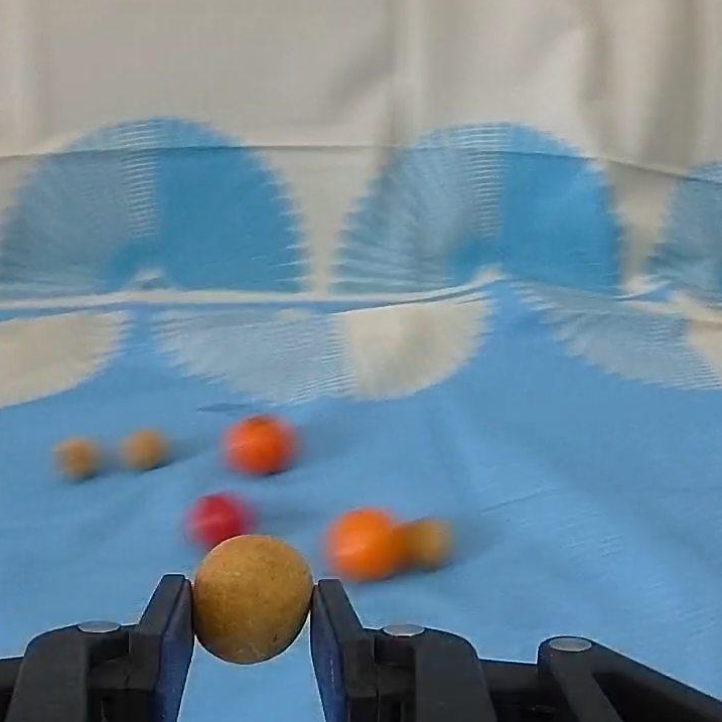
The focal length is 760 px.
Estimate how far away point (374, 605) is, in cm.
35.1
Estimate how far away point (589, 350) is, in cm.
53.0
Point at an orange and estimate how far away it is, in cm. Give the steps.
Position in the image: (365, 546)
Endpoints: (325, 553), (402, 537)
Size in pixels = sqrt((402 - 325)^2 + (553 - 537)^2) = 79 px
Actual size: about 3.9 cm
Depth = focal length * actual size / size in pixels = 760 * 3.9 / 79 = 37.5 cm
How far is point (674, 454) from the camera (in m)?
0.43
